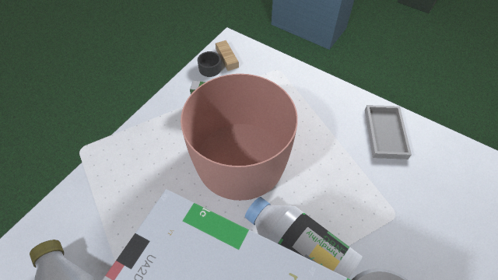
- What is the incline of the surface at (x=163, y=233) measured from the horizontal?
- approximately 0°
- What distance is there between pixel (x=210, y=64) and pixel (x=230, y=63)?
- approximately 35 millimetres
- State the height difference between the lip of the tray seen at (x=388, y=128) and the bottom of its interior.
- approximately 8 millimetres
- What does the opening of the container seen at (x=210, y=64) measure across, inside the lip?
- approximately 31 millimetres
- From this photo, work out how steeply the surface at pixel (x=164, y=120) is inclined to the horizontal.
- approximately 0°
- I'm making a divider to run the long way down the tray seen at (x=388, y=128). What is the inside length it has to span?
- approximately 75 millimetres
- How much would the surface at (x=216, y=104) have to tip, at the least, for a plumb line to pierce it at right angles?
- approximately 87°
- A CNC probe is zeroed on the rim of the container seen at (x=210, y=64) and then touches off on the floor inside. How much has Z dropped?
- approximately 16 millimetres
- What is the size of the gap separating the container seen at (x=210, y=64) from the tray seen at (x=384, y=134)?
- approximately 229 millimetres
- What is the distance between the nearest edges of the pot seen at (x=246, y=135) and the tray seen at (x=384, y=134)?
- approximately 117 millimetres
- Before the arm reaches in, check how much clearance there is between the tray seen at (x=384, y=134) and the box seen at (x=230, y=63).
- approximately 205 millimetres
